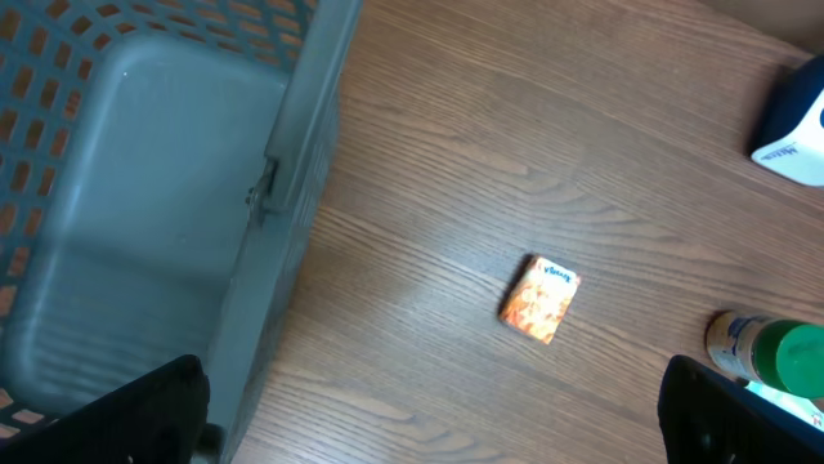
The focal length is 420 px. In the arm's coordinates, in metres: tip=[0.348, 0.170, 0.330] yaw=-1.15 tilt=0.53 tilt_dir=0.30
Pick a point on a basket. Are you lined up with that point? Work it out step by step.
Basket: pixel (170, 94)
Spot straight below the gripper: (388, 287)
Error right in the image ≈ -0.218 m
Error up in the image ≈ 0.186 m
Image right, in the arm's axes = (cos(yaw), sin(yaw)) = (cos(-1.15), sin(-1.15)) = (0.408, -0.913)
Image up, in the arm's axes = (-sin(yaw), cos(yaw)) = (0.913, 0.408)
Move = error right * image right + error up * image up = -0.218 * (0.408, -0.913) + 0.186 * (0.913, 0.408) = (0.081, 0.275) m
New position = tip + move = (0.348, 0.170) + (0.081, 0.275) = (0.429, 0.445) m
Distance to move = sqrt(0.081^2 + 0.275^2) = 0.287 m
Lined up (within 0.02 m)? 0.287 >= 0.02, so no
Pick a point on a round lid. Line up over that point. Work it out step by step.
Round lid: pixel (800, 355)
Spot straight below the gripper: (388, 287)
Error right in the image ≈ 0.362 m
Error up in the image ≈ -0.053 m
Image right, in the arm's axes = (cos(yaw), sin(yaw)) = (cos(-1.15), sin(-1.15)) = (0.408, -0.913)
Image up, in the arm's axes = (-sin(yaw), cos(yaw)) = (0.913, 0.408)
Move = error right * image right + error up * image up = 0.362 * (0.408, -0.913) + (-0.053) * (0.913, 0.408) = (0.099, -0.352) m
New position = tip + move = (0.348, 0.170) + (0.099, -0.352) = (0.447, -0.182) m
Distance to move = sqrt(0.099^2 + (-0.352)^2) = 0.366 m
Lined up already (within 0.02 m)? 0.366 >= 0.02, so no
